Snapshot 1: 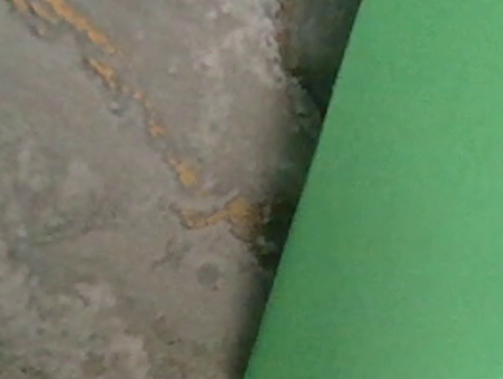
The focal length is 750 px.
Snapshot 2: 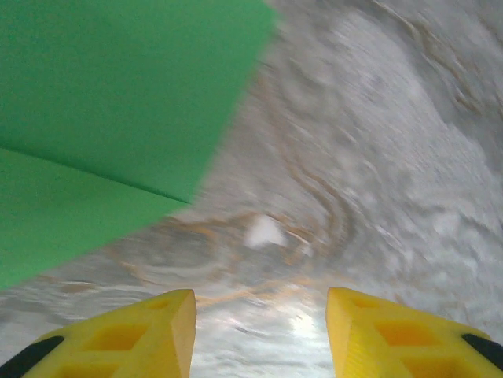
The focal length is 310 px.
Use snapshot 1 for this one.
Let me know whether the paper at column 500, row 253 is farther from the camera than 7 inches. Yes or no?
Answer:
No
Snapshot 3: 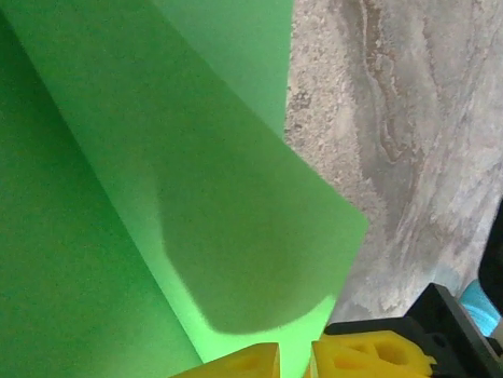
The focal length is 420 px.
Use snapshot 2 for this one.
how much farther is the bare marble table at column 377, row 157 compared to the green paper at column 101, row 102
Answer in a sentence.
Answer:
The extra depth of the bare marble table at column 377, row 157 over the green paper at column 101, row 102 is 2.0 inches.
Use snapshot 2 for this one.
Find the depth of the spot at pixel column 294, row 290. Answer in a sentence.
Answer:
The camera is separated from the spot at pixel column 294, row 290 by 7.0 inches.
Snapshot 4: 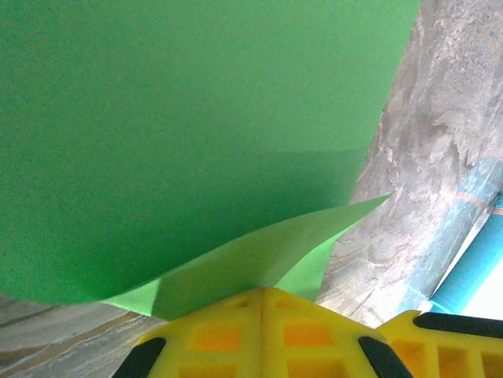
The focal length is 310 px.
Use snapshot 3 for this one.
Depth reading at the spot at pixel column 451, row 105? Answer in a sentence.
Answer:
The spot at pixel column 451, row 105 is at a depth of 9.3 inches.
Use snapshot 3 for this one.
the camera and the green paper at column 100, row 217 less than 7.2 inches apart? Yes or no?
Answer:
Yes
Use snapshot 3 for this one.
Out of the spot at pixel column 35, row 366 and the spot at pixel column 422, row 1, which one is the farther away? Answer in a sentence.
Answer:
Ranking the spot at pixel column 35, row 366 and the spot at pixel column 422, row 1 by depth, the farther comes out as the spot at pixel column 422, row 1.
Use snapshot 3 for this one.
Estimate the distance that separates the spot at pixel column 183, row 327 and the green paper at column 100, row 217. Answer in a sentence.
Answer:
The distance separating the spot at pixel column 183, row 327 and the green paper at column 100, row 217 is roughly 1.5 inches.
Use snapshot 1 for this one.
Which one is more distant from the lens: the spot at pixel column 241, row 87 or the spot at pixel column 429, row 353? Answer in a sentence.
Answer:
In terms of distance to the camera, between the spot at pixel column 241, row 87 and the spot at pixel column 429, row 353 the larger belongs to the spot at pixel column 429, row 353.
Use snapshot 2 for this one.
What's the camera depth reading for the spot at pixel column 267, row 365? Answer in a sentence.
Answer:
Looking through the camera, the spot at pixel column 267, row 365 is about 7.0 inches away.
